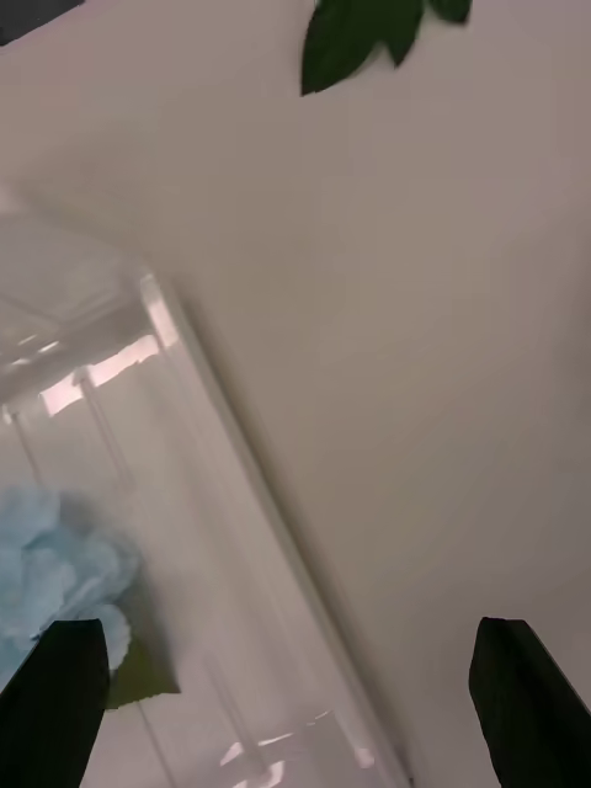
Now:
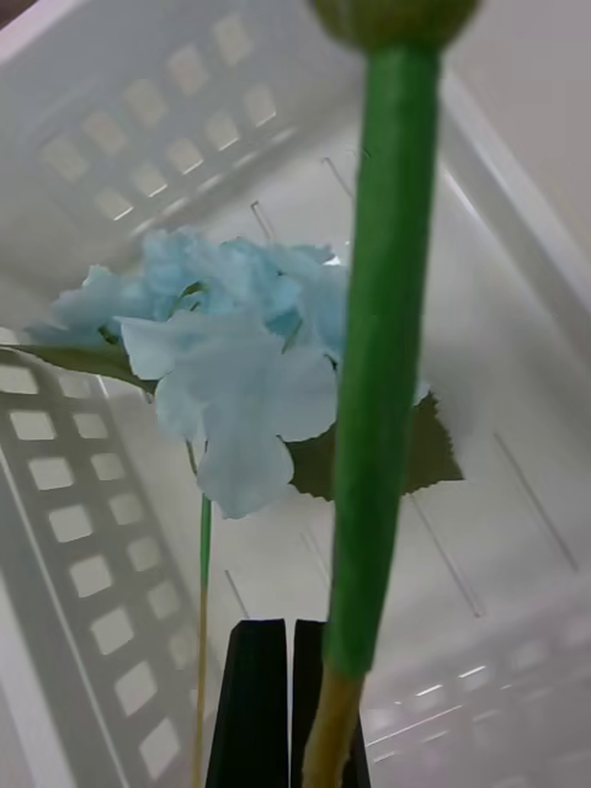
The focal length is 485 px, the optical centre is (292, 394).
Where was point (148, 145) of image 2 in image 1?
out of view
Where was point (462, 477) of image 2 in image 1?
[180, 691]
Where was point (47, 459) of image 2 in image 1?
out of view
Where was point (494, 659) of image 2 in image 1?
out of view
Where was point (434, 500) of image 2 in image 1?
[155, 709]
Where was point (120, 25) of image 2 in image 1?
out of view
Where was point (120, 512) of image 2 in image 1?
out of view
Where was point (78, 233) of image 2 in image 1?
out of view
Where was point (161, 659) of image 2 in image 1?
out of view
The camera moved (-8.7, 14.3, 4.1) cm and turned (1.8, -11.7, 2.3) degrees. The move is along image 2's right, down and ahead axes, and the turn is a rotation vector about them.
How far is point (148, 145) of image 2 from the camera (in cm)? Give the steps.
In image 1: out of view, so can't triangulate
Depth ~ 25.6 cm
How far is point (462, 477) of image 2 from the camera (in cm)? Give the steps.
In image 1: (180, 691)
Lens distortion: small
Without the rotation = (180, 691) rotated by (-1.8, 11.7, -2.3) degrees = (292, 707)
Disparity in y = 707 - 477 = 230 px
Pixels from centre = 707 - 394 = 313 px
Depth = (focal length * move down - pixels from centre * move ahead) / disparity = (485 * 14.3 - 313 * 4.1) / 230 = (6935.5 - 1283.3) / 230 = 5652.2 / 230 = 24.6 cm
